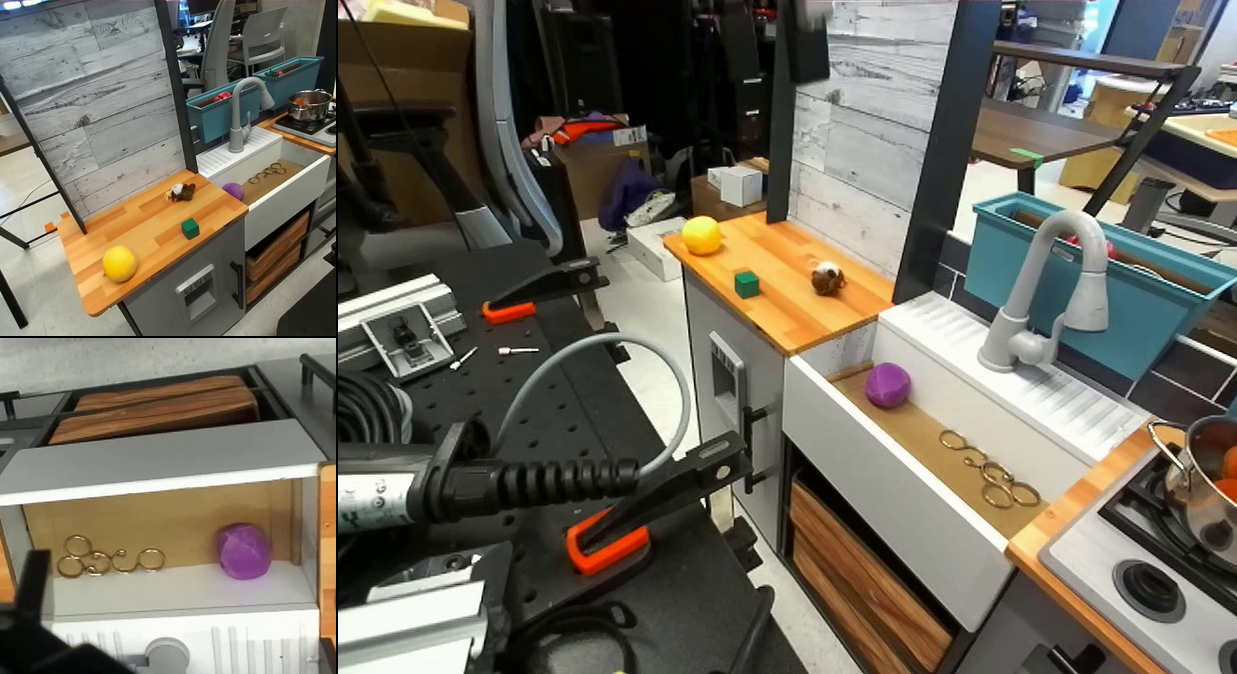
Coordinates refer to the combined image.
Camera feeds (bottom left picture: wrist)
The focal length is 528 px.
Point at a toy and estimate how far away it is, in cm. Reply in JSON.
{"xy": [245, 551], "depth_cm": 61.7}
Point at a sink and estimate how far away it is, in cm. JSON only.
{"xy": [166, 597], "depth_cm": 62.7}
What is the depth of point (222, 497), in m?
0.61
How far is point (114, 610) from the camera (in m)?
0.63
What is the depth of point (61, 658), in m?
0.10
